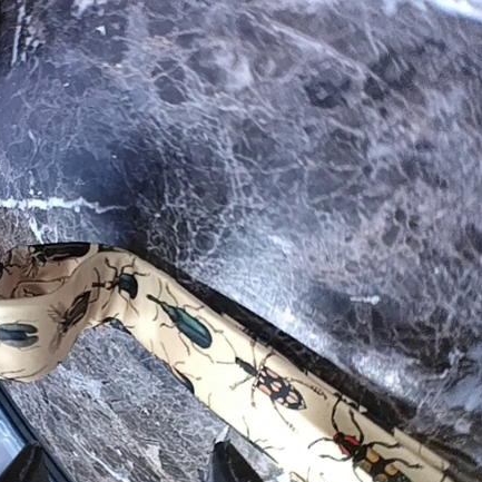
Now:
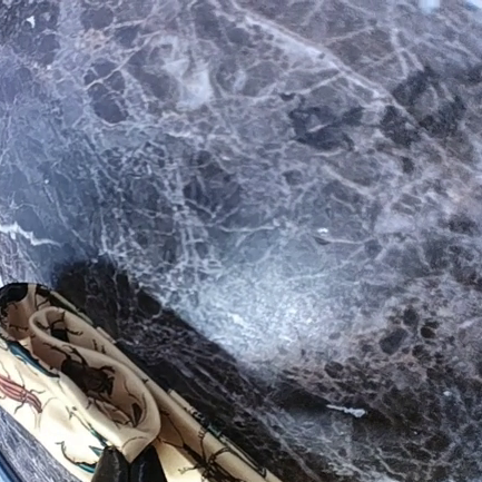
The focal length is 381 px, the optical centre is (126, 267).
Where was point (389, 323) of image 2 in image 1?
[386, 222]
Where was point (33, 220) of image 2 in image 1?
[99, 192]
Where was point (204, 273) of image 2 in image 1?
[250, 208]
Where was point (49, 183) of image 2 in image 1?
[117, 157]
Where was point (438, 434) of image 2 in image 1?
[437, 308]
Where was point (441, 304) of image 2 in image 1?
[419, 203]
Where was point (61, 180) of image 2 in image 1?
[129, 154]
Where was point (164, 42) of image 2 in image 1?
[215, 44]
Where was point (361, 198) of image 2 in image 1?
[356, 138]
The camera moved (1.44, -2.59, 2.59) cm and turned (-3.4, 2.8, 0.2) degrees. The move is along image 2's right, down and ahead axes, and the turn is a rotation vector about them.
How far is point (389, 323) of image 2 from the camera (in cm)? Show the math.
Same point in image 1: (386, 222)
Lens distortion: too large to triangulate
Depth by eye ~ 5.6 cm
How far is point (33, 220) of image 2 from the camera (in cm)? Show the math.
Same point in image 1: (99, 192)
Lens distortion: small
With the camera's turn undone = (99, 192) rotated by (3.4, -2.8, -0.2) degrees = (79, 168)
Parallax in y = 168 - 220 = -52 px
Pixels from centre = 168 - 267 = -99 px
Depth = (focal length * move down - pixels from centre * move ahead) / parallax = (381 * (-2.59) - (-99) * 2.59) / (-52) = (-986.79 - (-256.41)) / (-52) = -730.38 / (-52) = 14.0 cm
